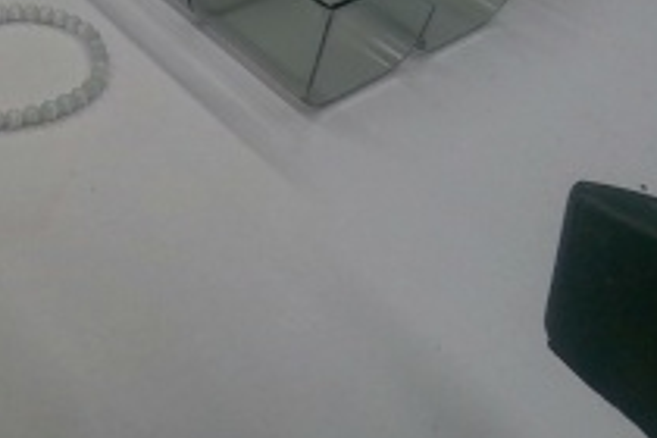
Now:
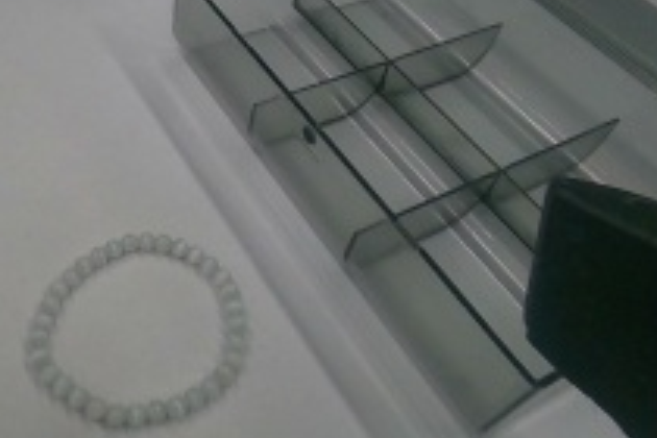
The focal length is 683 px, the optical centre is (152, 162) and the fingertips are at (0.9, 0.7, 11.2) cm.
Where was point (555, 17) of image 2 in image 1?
out of view
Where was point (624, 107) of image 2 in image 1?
out of view
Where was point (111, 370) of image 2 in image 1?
out of view
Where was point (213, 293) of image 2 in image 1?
[78, 41]
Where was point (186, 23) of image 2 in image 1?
out of view
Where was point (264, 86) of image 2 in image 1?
out of view
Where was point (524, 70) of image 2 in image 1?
out of view
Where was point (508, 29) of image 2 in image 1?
out of view
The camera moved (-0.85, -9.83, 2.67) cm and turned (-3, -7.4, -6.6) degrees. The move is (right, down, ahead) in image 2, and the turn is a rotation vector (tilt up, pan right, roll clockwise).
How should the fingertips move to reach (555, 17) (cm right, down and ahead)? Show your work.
Match in image 1: out of view, so can't triangulate
Estimated depth ≈ 25.6 cm
Right of the camera ≈ 15.3 cm
Down from the camera ≈ -5.5 cm
From the fingertips = (right, down, depth) - fingertips = (15.3, -5.5, 25.6) - (0.9, 0.7, 11.2) = (14.4, -6.2, 14.4) cm
Would the fingertips close on that exact spot? no
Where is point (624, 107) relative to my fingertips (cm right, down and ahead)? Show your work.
Match in image 1: out of view, so can't triangulate
Estimated depth ≈ 24.2 cm
Right of the camera ≈ 16.9 cm
Down from the camera ≈ -1.9 cm
From the fingertips = (right, down, depth) - fingertips = (16.9, -1.9, 24.2) - (0.9, 0.7, 11.2) = (16.0, -2.6, 13.0) cm
Would the fingertips close on that exact spot? no
